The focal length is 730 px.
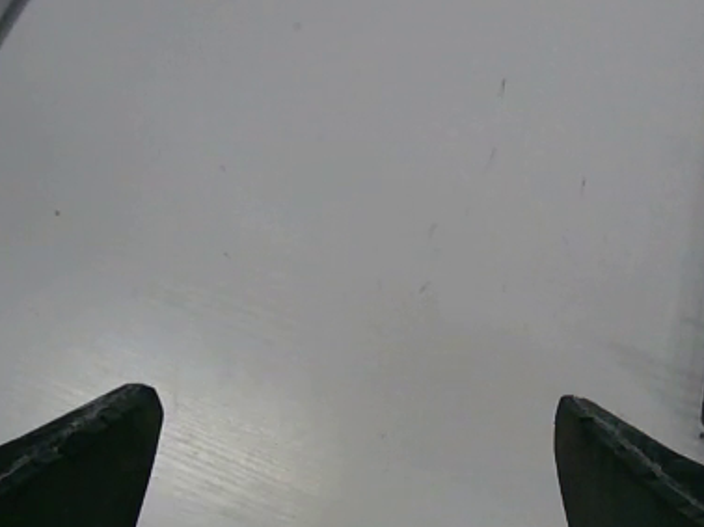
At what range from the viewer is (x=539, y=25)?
1.705 feet

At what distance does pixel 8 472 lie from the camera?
97 mm

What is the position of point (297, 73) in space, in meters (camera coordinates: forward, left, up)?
(0.478, 0.034, 0.120)

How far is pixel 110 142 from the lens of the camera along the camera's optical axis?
1.455 ft

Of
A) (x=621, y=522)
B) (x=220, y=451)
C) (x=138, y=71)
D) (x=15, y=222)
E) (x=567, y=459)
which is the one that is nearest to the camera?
(x=621, y=522)

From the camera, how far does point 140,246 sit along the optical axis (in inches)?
16.63

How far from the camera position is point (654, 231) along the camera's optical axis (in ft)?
1.55

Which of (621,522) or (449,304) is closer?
(621,522)

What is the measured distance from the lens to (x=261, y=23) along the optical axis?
488mm

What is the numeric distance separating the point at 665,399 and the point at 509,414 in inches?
3.97

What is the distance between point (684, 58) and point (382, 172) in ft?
0.81

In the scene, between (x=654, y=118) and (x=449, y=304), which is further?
(x=654, y=118)

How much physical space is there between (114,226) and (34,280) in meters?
0.05

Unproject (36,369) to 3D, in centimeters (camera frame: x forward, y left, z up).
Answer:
(39.0, 16.7, -5.7)

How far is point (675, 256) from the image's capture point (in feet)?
1.53

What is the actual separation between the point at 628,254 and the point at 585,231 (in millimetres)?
31

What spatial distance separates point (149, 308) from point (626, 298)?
0.29m

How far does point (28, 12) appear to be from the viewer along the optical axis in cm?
46.8

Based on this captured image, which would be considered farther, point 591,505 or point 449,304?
point 449,304

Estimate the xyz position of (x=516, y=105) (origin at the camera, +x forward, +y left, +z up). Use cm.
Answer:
(49.3, -11.0, 10.4)

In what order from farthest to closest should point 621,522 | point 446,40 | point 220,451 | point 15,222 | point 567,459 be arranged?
point 446,40
point 15,222
point 220,451
point 567,459
point 621,522

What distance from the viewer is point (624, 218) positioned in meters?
0.47

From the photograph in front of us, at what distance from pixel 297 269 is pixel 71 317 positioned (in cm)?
12.6
